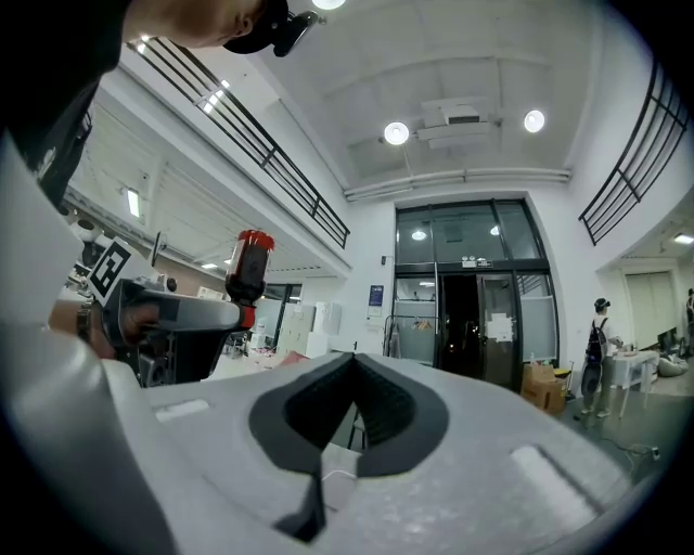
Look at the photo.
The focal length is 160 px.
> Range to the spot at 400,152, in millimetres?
4030 mm from the camera.
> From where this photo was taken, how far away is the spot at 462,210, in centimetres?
Its depth is about 373 cm.
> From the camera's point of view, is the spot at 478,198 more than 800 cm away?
no
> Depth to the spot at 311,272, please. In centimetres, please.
Roughly 449 cm from the viewpoint.
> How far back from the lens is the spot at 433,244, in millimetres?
Roughly 3730 mm.
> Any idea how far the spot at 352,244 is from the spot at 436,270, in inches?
approx 86 in
